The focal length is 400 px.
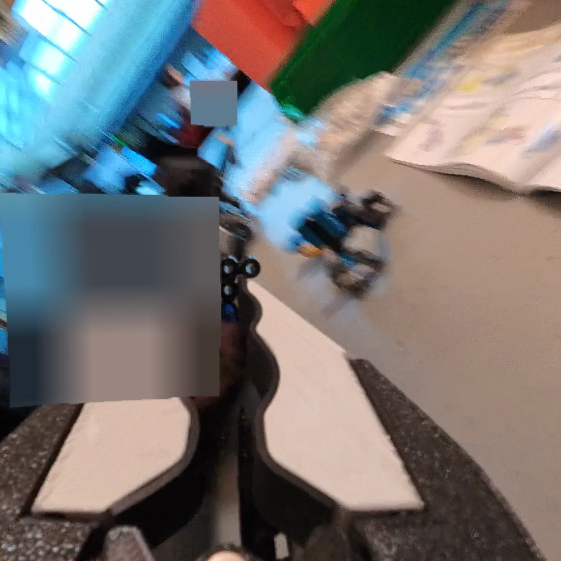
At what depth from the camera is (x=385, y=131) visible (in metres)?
0.476

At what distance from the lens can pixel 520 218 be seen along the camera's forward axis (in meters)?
0.251

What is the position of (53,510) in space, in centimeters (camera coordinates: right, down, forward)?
(-3.6, 3.7, 5.5)

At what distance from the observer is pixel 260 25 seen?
2.407 feet

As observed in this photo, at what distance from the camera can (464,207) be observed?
29.2 centimetres

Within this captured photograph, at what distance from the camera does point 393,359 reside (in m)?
0.244

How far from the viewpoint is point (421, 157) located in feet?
1.214

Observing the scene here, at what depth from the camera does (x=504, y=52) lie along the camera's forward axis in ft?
1.256

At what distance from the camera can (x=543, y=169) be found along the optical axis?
0.846 ft

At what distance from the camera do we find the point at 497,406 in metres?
0.184
